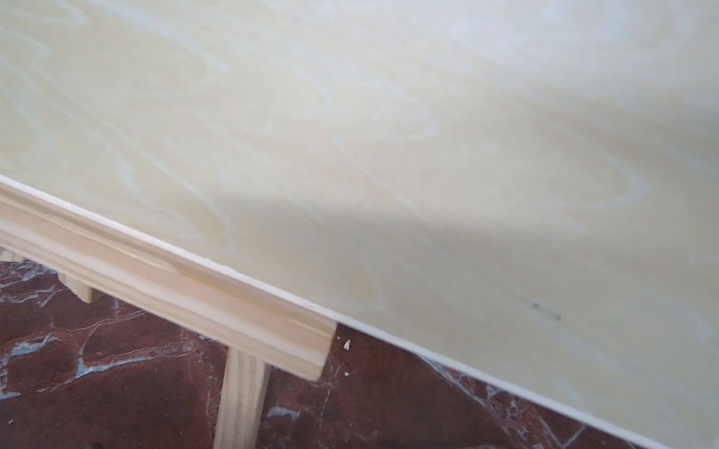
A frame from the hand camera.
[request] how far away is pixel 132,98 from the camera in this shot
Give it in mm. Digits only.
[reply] 99
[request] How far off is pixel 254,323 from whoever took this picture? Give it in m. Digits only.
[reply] 0.101
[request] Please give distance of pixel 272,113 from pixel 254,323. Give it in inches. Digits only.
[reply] 2.0
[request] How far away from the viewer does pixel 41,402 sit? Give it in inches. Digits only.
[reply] 5.6
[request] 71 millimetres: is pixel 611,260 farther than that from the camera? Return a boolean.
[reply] true
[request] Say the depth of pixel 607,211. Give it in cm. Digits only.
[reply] 9.6
